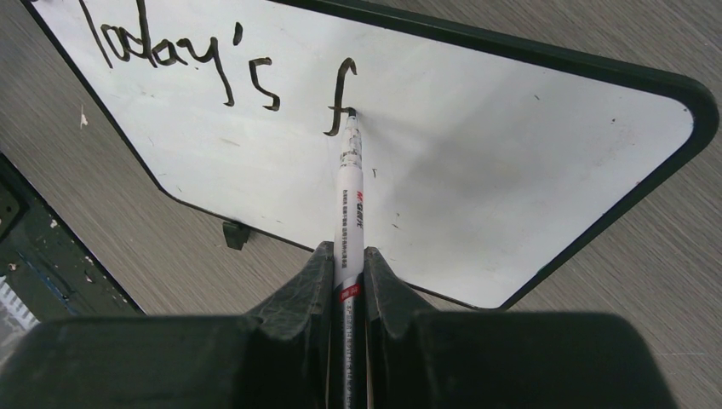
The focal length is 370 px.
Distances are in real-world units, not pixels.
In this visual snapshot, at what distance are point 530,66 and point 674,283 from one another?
0.261 metres

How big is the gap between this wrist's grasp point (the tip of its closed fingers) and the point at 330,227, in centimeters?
11.2

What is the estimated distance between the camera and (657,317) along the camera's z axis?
27.9 cm

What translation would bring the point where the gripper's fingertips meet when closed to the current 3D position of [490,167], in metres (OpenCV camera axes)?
(0.061, -0.036, 0.011)

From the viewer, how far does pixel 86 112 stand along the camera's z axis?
0.368 metres

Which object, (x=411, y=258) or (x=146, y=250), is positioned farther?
(x=146, y=250)

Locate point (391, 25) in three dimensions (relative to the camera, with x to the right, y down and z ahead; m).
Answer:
(0.012, -0.063, 0.126)

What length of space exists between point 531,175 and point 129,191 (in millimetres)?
370

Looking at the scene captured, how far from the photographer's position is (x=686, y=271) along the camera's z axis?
0.271 meters

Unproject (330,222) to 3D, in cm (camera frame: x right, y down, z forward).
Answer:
(-1.8, 0.9, 25.3)

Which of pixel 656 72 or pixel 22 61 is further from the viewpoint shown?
pixel 22 61

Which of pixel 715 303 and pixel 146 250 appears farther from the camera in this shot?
pixel 146 250

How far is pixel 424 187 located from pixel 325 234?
0.106m

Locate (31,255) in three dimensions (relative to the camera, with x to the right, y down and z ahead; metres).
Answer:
(-0.357, 0.051, 0.400)

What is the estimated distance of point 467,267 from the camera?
0.780 ft

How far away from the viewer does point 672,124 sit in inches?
4.62

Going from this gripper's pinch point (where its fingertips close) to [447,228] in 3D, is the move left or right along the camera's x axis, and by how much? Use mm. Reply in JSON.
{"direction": "right", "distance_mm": 55}

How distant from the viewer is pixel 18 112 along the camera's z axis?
1.265ft

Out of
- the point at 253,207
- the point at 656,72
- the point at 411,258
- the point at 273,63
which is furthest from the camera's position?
the point at 253,207

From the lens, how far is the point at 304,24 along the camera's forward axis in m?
0.136

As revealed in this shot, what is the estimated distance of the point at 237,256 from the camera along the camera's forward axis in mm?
350

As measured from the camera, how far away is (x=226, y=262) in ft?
1.160

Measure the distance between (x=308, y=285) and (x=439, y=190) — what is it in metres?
0.105

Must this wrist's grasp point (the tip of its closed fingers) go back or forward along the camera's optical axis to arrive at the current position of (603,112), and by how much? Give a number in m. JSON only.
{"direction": "back", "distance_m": 0.027}

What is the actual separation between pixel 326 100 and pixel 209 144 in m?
0.102

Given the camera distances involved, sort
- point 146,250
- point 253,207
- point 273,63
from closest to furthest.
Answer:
1. point 273,63
2. point 253,207
3. point 146,250

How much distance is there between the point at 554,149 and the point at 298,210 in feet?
0.544
